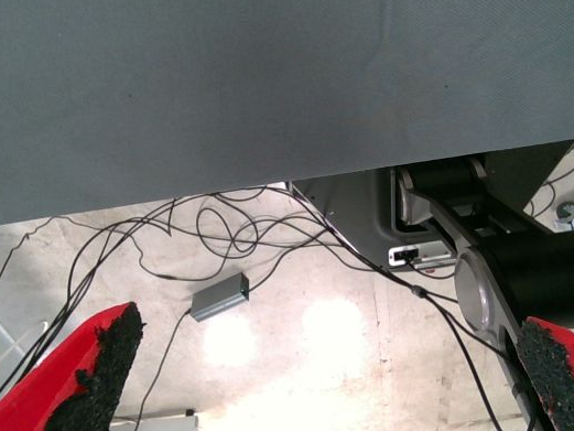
(1) whats closer to the camera the spot at (407,228) or the spot at (1,256)
[a] the spot at (1,256) [b] the spot at (407,228)
Solution: b
(2) whats closer to the camera the spot at (209,387) or the metal stand at (527,275)
[a] the metal stand at (527,275) [b] the spot at (209,387)
Solution: a
(3) whats closer to the camera the spot at (236,373) or the spot at (185,21)
[a] the spot at (236,373) [b] the spot at (185,21)
Solution: b
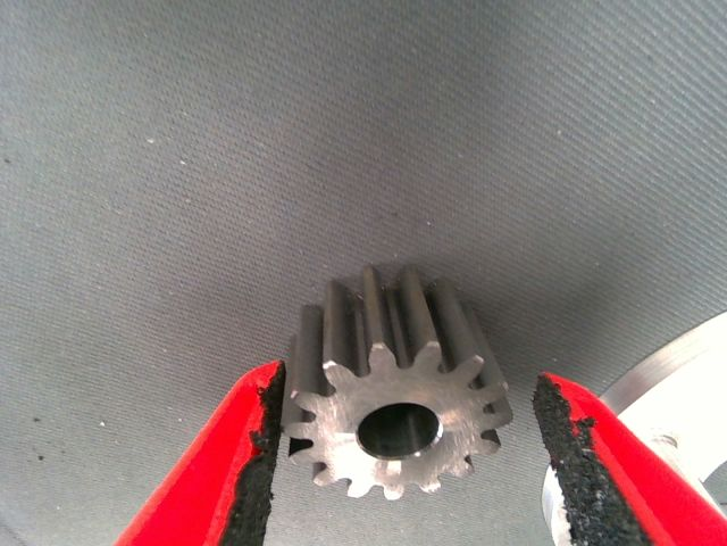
(4) whats closer to the camera the spot at (512,382) or the woven mat at (227,148)
[a] the woven mat at (227,148) [b] the spot at (512,382)
Solution: a
